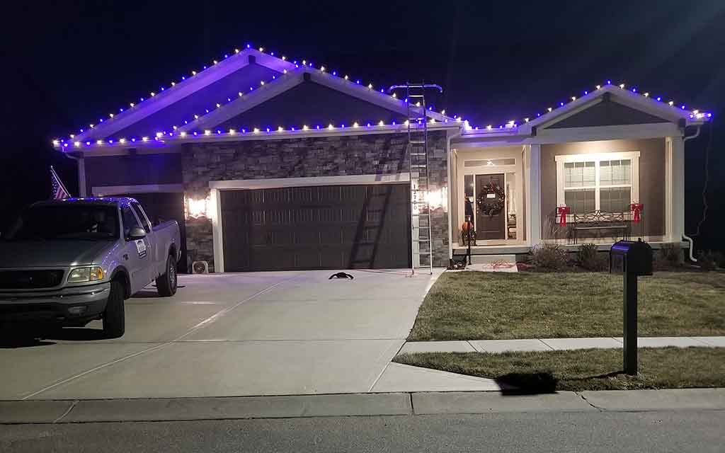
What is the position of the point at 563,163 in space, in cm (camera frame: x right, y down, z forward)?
(582, -183, 1494)

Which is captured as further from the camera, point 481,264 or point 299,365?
point 481,264

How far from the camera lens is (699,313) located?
8273 millimetres

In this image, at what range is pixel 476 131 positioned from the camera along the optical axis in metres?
14.0

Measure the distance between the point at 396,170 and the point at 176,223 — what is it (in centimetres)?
558

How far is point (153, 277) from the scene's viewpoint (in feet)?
31.8

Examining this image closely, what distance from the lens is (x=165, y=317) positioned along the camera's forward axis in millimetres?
8977

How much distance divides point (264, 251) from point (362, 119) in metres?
4.40

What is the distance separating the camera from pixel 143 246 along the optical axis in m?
9.00

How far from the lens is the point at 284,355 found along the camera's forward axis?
22.0 ft

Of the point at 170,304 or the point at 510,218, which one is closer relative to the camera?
the point at 170,304

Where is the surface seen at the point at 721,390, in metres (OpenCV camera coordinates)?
(3.61, 1.65, 5.20)

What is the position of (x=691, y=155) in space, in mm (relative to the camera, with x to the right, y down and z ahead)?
(9245, -2000, 14539)

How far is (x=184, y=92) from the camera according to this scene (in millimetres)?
16016

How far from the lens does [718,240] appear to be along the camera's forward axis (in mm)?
14070

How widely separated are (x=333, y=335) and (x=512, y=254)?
831 cm

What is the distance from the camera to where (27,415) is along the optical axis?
202 inches

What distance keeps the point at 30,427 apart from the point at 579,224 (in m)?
13.7

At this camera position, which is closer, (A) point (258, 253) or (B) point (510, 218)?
(A) point (258, 253)

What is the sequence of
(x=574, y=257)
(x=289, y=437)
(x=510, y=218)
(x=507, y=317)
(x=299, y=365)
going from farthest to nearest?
(x=510, y=218)
(x=574, y=257)
(x=507, y=317)
(x=299, y=365)
(x=289, y=437)

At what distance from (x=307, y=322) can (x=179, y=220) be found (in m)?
7.90

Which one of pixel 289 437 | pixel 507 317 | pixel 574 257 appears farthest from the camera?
pixel 574 257

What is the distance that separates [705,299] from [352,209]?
8028 mm
